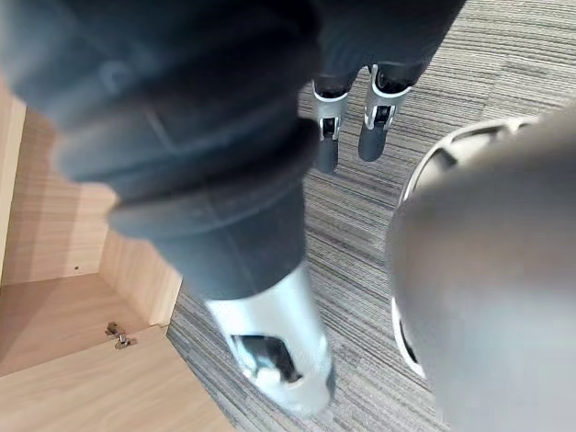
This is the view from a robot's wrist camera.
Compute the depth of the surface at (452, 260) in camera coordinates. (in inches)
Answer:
2.7 in
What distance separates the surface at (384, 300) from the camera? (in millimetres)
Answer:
581 mm
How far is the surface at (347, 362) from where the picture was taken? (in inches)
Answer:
24.2 in
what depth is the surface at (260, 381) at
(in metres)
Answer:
0.073 m
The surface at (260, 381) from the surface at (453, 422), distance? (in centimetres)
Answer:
6.1 cm
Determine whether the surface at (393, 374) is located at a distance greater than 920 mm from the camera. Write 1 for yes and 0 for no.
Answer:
0
